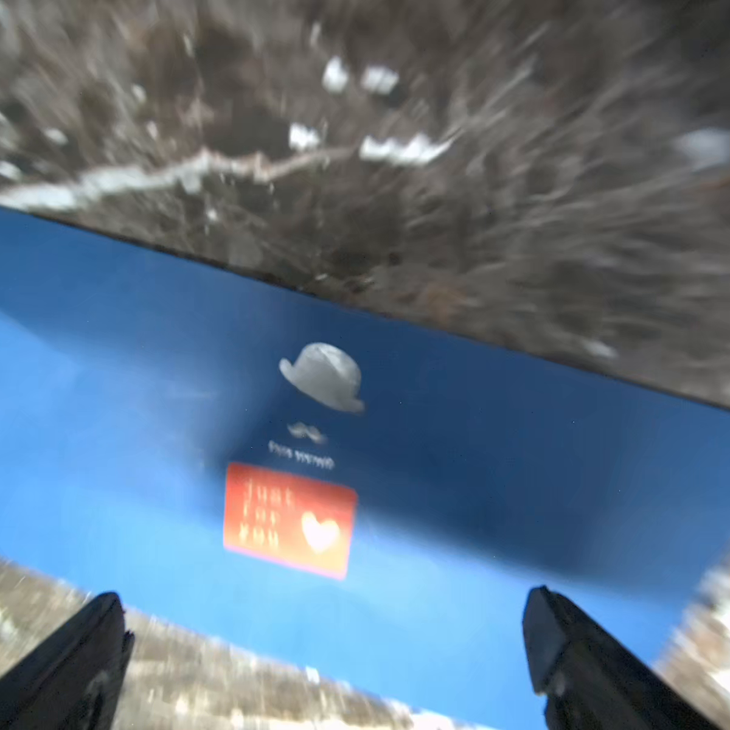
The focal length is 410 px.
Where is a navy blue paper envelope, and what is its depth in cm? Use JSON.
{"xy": [145, 376], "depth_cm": 11.3}
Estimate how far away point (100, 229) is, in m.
0.103
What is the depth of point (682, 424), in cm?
9.5
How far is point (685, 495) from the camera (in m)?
0.100
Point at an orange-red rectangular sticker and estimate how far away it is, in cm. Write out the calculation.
Pixel: (288, 513)
Edges: (226, 506), (351, 535)
Size in the image = √((351 − 226)² + (535 − 506)²) = 128 px
True size ≈ 3.7 cm
Distance = focal length × true size ÷ size in the image = 410 × 3.7 ÷ 128 = 11.9 cm
